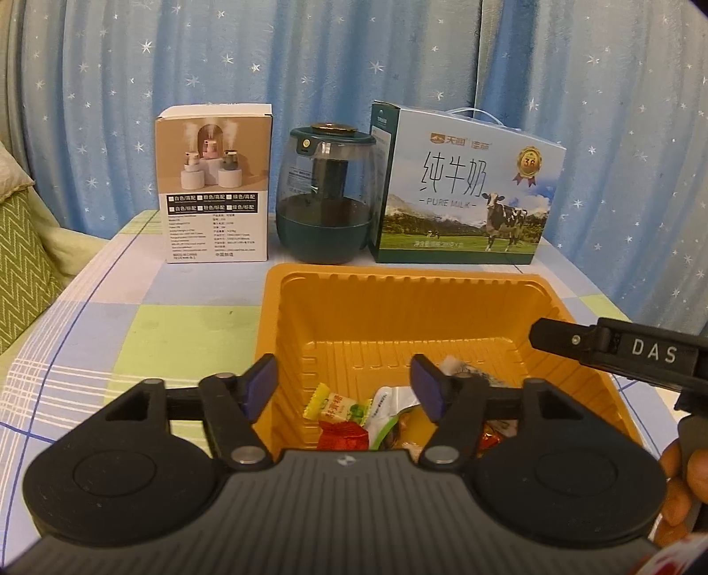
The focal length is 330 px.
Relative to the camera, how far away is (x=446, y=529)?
0.039m

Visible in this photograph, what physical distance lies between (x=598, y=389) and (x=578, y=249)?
62.2cm

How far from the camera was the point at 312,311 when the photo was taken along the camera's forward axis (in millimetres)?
281

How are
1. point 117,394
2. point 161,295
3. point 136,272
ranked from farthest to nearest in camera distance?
point 136,272 > point 161,295 > point 117,394

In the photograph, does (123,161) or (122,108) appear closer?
(122,108)

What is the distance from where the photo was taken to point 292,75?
22.52 inches

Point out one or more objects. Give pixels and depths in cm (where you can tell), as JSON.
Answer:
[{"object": "red candy", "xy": [343, 436], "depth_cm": 17.7}, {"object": "small orange-red sweet", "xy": [494, 438]}, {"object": "starred blue curtain", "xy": [354, 58], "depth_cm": 56.9}, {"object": "counter", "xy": [133, 336], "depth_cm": 27.1}, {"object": "yellow candy", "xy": [330, 400], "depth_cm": 23.3}, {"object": "orange tray", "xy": [398, 310], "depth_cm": 29.1}]

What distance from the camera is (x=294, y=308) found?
10.58 inches

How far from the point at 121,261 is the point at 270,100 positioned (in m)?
0.444

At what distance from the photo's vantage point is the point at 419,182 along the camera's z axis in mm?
388

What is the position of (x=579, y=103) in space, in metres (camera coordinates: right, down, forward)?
(0.493, -0.371, 0.491)

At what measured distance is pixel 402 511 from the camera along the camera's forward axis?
0.045 m

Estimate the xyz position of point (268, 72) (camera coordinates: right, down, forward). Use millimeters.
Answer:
(-158, -425, 569)

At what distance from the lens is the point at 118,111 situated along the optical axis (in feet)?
2.183

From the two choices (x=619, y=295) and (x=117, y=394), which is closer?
(x=117, y=394)

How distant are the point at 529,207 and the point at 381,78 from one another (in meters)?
0.409

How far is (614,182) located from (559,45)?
1.120 feet

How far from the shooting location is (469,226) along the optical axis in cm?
43.4
